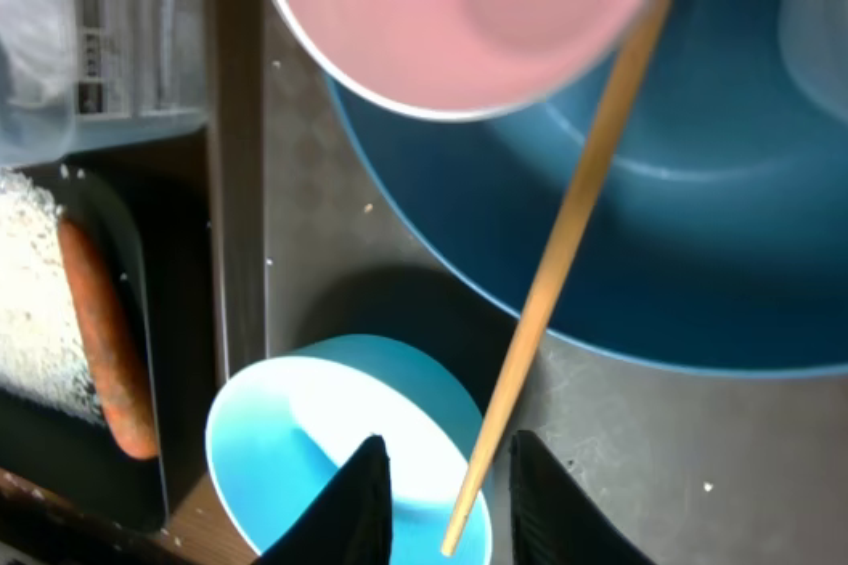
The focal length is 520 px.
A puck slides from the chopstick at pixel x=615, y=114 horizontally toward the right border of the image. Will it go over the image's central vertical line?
No.
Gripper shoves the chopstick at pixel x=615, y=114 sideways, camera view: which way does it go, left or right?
Right.
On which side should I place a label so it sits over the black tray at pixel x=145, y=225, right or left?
Left.
